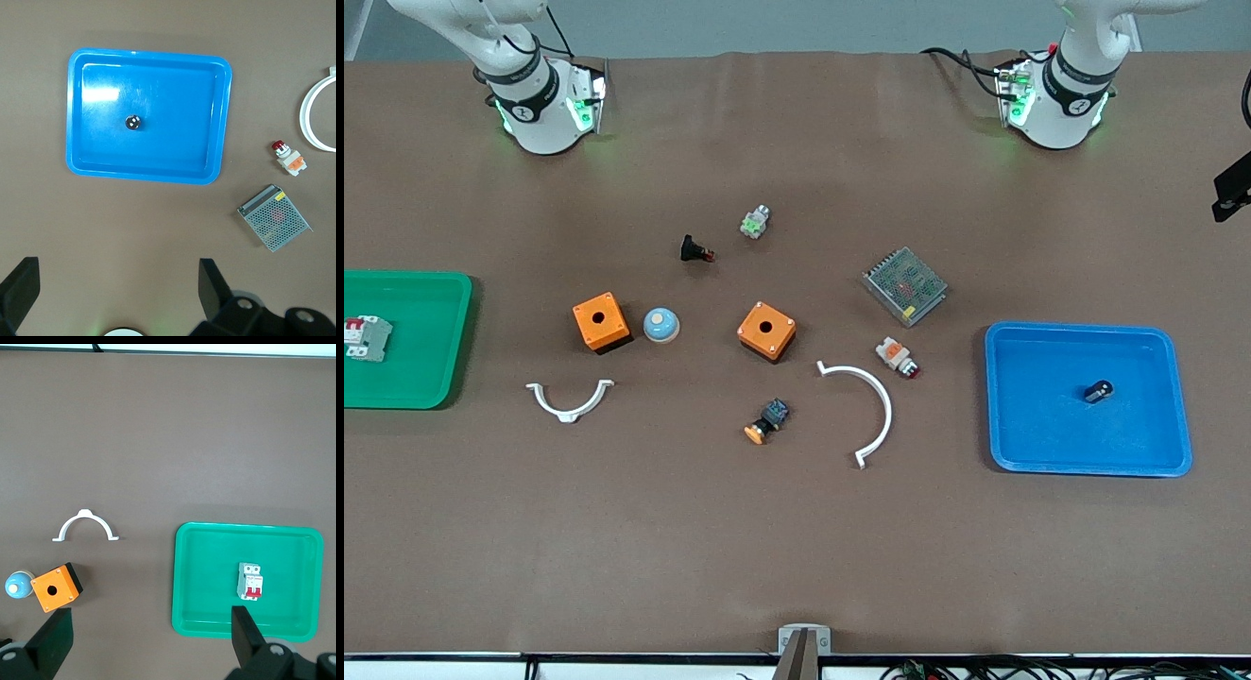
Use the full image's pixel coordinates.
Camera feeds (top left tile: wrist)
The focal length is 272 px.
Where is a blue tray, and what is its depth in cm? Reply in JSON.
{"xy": [183, 147], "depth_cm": 60.1}
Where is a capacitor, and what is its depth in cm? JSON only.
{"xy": [134, 122], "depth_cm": 54.9}
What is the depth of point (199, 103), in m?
0.582
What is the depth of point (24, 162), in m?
0.619
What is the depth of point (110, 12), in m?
0.554
